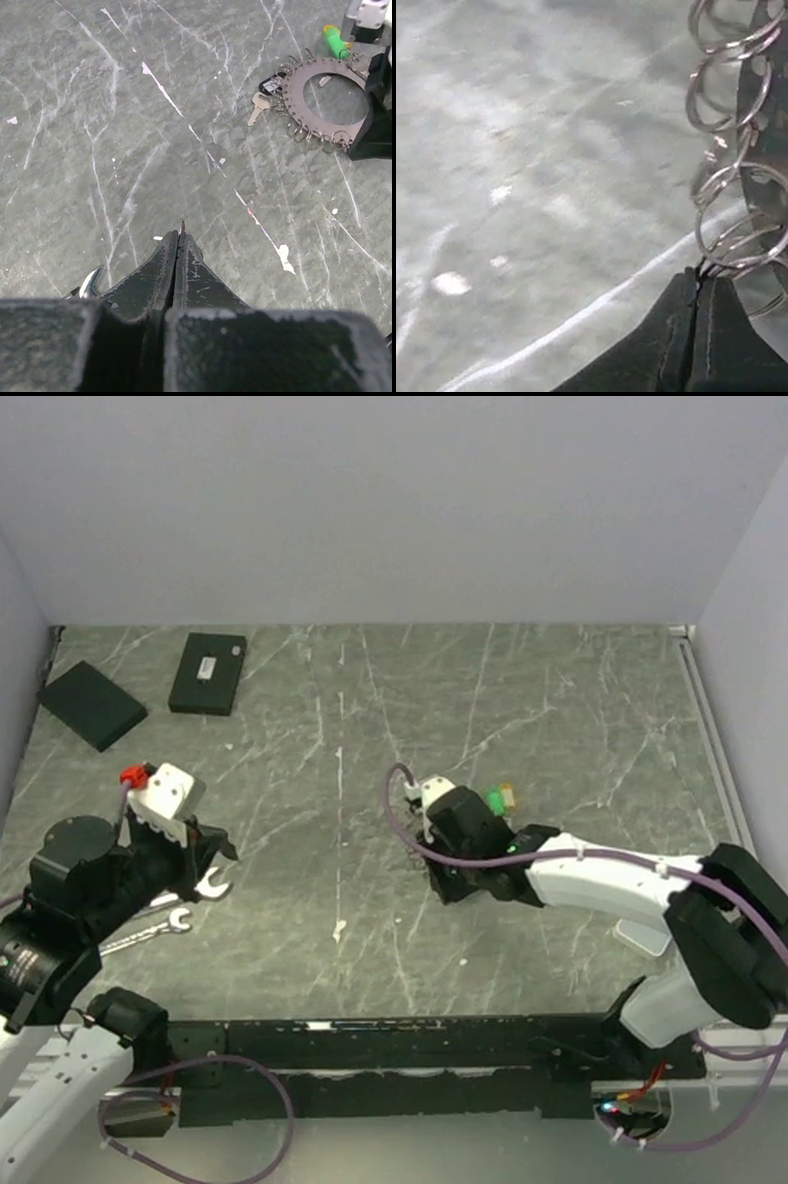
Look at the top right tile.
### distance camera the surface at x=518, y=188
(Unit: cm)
17.2 centimetres.

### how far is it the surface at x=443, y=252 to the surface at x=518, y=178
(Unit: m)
0.030 metres.

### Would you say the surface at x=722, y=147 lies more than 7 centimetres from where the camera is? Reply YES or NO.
YES.

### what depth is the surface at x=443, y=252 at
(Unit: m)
0.183 metres.

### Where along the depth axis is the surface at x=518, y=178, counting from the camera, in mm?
172 millimetres.

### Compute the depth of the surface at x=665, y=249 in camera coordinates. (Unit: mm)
165 millimetres.

